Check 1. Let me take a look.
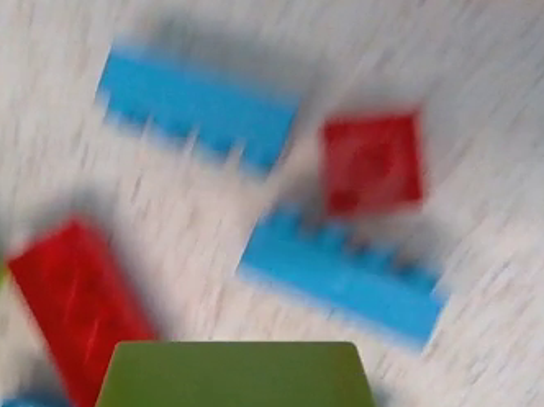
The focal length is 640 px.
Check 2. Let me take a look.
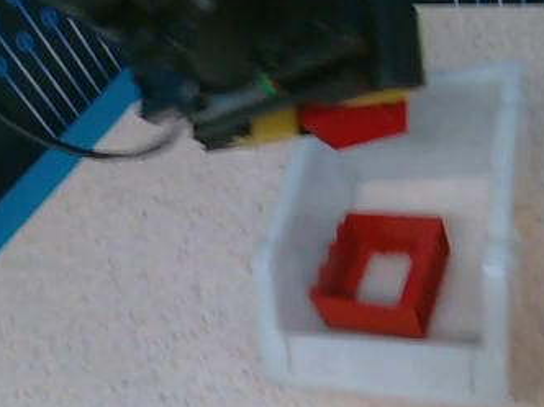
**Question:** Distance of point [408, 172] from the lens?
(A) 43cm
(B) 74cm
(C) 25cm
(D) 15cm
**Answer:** A

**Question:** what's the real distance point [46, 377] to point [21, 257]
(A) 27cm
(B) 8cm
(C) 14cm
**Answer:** C

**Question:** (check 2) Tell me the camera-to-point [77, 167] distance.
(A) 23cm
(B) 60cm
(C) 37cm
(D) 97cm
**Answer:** B

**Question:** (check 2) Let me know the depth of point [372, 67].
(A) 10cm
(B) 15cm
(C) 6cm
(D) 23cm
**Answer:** D

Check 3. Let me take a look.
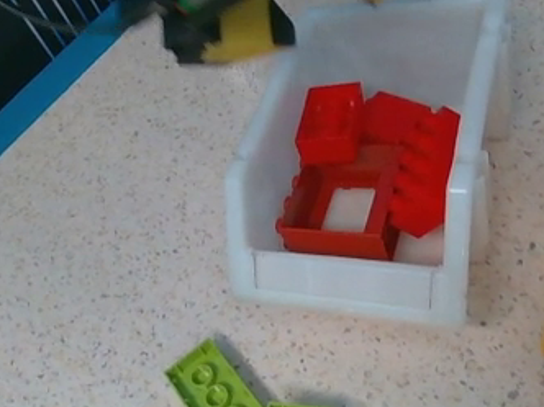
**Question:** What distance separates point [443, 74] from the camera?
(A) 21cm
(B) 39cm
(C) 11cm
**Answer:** B

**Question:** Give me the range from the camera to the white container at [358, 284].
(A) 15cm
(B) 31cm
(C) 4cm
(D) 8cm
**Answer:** B

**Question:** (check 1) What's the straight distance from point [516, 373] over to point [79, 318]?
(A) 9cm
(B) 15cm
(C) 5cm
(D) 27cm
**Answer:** B

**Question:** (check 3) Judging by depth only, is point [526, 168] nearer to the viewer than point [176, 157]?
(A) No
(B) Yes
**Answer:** B

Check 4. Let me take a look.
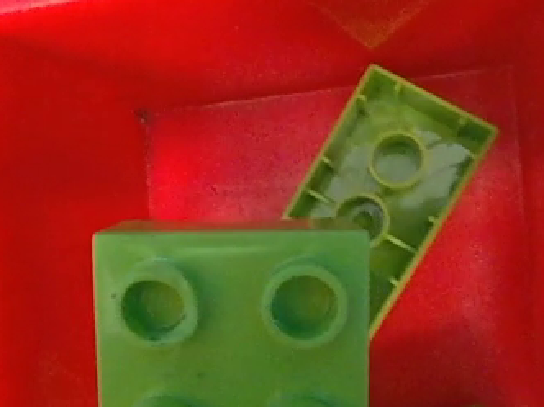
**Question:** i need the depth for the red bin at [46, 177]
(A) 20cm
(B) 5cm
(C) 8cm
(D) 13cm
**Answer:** D

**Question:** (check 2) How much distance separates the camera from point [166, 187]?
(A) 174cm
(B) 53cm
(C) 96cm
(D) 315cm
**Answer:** B

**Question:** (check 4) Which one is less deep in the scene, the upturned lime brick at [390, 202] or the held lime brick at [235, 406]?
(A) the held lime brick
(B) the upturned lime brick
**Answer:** A

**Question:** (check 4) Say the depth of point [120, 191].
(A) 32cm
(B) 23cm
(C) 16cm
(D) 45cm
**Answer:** C

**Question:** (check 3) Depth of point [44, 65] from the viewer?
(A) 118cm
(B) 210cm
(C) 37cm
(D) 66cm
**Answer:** D

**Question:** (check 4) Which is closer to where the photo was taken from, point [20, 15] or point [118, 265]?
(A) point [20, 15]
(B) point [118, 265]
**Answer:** B

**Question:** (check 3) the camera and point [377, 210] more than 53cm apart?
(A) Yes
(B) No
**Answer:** B

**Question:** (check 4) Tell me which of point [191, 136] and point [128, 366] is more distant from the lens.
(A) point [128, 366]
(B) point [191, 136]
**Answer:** B

